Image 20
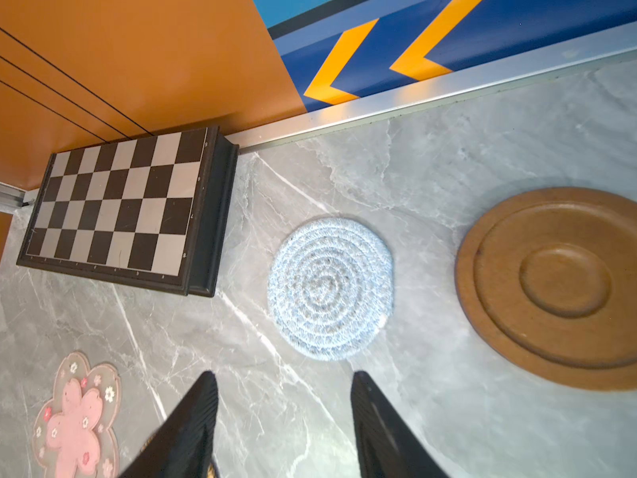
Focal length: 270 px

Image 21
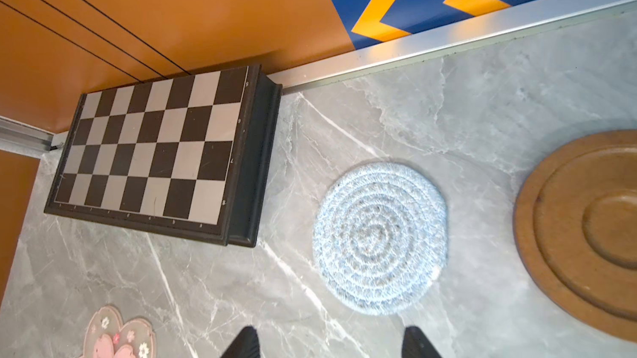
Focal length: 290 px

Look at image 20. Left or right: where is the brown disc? Right
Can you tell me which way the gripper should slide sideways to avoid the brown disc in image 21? Left
